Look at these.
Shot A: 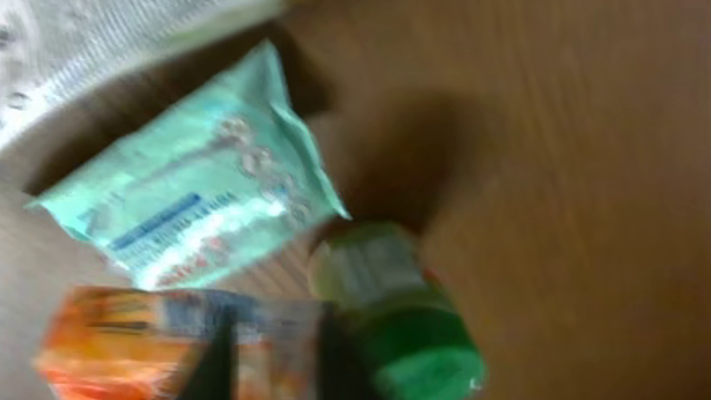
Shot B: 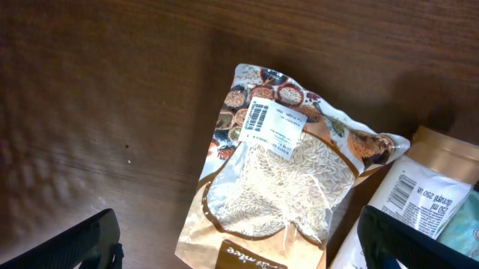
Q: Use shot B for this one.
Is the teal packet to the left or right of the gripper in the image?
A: Right.
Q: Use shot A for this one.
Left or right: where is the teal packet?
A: Left.
